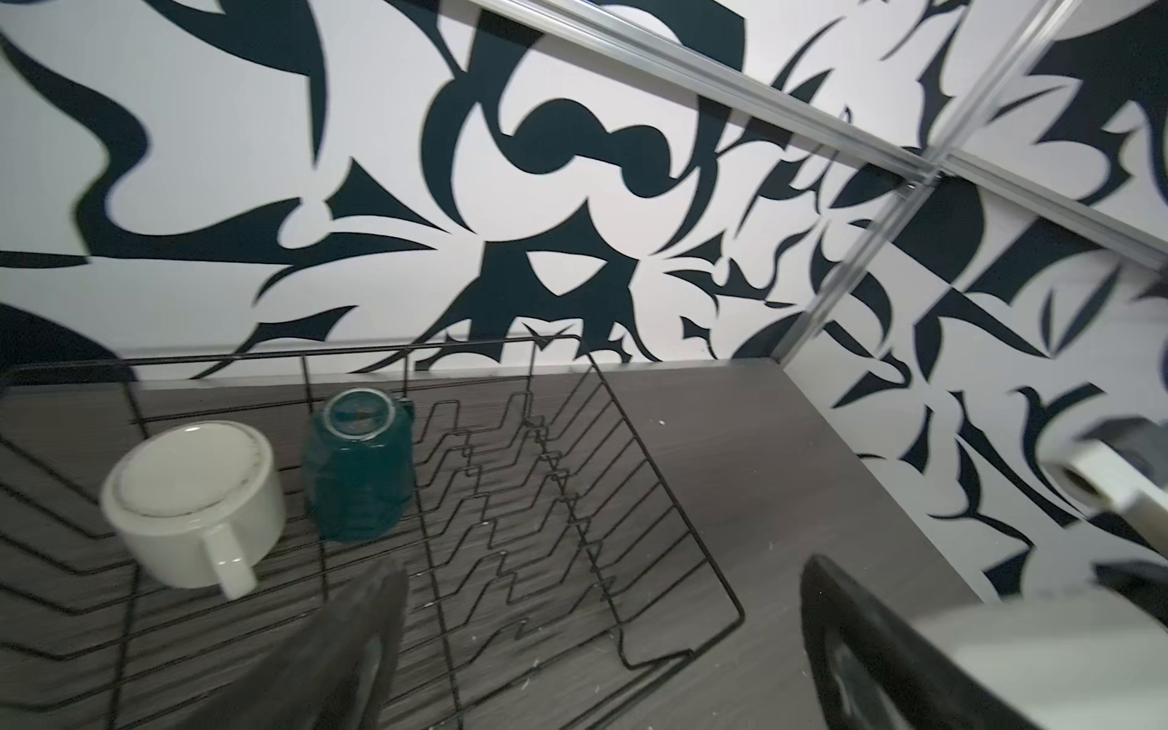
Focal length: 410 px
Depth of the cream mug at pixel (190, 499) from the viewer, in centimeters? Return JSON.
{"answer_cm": 25.7}

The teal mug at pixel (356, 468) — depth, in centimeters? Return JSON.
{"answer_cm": 29.7}

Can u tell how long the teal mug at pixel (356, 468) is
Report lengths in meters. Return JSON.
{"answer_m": 0.129}

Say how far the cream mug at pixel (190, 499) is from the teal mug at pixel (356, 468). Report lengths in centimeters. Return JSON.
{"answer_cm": 9.2}

